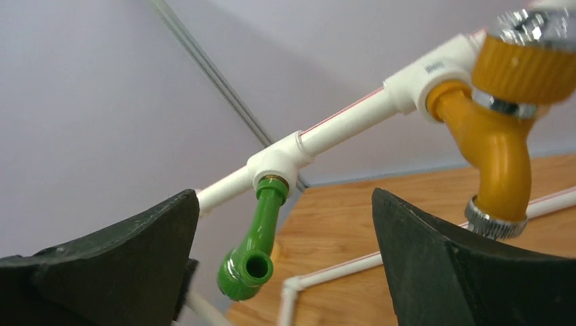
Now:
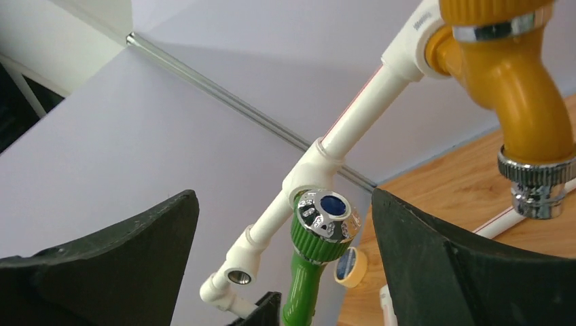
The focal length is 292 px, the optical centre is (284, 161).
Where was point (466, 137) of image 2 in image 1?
[399, 170]
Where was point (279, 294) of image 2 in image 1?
[197, 262]
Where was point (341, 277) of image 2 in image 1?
hidden
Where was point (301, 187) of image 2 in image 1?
[272, 171]
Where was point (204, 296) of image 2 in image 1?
hidden
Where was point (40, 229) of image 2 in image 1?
out of view
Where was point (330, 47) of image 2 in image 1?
[315, 47]
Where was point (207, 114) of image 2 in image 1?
[169, 62]
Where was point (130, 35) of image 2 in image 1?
out of view
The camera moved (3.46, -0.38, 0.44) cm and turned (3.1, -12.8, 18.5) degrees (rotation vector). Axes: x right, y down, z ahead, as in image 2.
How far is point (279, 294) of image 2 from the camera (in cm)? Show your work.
Same point in image 1: (197, 262)
Lens distortion: small
Corrected for the turn = (197, 262) rotated by (-3.1, 12.8, -18.5) degrees = (301, 289)
Disparity in x = 301 - 279 = 22 px
Pixels from centre = 301 - 284 = 17 px
Depth = (focal length * move right - pixels from centre * move ahead) / disparity = (292 * 3.46 - 17 * 0.44) / 22 = (1010.32 - 7.48) / 22 = 1002.84 / 22 = 45.6 cm
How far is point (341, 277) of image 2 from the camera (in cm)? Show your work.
Same point in image 1: hidden, so can't triangulate
Estimated depth: about 80.4 cm
